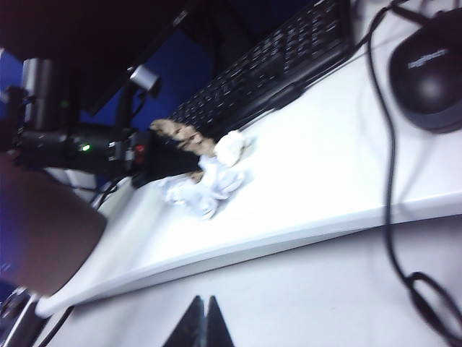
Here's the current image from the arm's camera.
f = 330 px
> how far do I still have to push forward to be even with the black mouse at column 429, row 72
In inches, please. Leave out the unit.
5.0
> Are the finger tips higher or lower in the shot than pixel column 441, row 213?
lower
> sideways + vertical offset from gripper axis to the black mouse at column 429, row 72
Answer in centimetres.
right 11.5 / up 3.3
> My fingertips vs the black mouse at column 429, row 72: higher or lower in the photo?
lower
